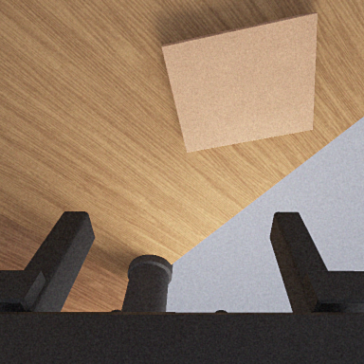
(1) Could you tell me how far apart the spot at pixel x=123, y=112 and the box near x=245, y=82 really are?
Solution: 17.3 centimetres
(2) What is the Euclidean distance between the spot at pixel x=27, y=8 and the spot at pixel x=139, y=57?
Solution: 13.4 centimetres
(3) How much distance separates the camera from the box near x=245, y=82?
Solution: 33.2 centimetres
